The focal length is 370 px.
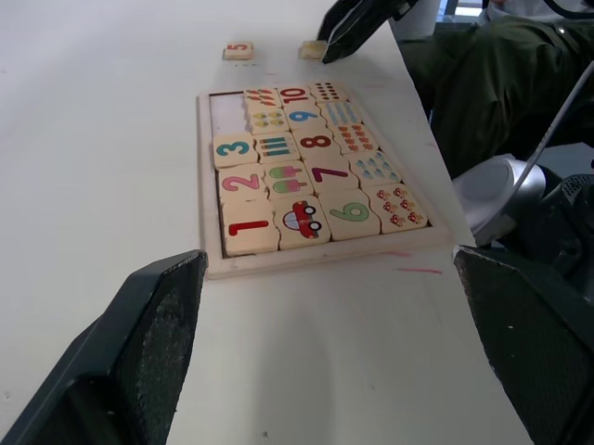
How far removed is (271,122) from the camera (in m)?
0.273

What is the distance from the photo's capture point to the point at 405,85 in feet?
1.097

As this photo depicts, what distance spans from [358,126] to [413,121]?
49 mm

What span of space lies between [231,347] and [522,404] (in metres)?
0.107

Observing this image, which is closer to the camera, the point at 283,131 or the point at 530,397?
the point at 530,397

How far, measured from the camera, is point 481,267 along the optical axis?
0.293 ft

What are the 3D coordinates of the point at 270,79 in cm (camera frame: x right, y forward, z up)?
(-2.4, 34.1, 13.5)

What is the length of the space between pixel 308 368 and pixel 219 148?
6.25 inches

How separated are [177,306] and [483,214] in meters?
0.431

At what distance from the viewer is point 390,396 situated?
0.453 ft

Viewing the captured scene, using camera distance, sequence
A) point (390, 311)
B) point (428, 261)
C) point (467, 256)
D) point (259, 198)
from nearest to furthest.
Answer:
point (467, 256) → point (390, 311) → point (428, 261) → point (259, 198)

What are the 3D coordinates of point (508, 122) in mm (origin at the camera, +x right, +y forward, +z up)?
(358, 608, 170)

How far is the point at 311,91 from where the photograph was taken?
0.311m

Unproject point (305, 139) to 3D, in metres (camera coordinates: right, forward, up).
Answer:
(0.007, 0.257, 0.059)

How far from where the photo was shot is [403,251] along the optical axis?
7.49 inches

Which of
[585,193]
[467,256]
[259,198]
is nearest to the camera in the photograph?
[467,256]

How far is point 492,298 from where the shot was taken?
8.5cm

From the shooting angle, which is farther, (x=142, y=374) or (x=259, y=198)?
(x=259, y=198)

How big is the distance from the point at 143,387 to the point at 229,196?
15.6cm

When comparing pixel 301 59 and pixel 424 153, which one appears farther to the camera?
pixel 301 59

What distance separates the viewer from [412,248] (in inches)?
7.55

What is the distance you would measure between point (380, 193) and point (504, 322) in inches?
5.61

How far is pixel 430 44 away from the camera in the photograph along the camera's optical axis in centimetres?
67.9
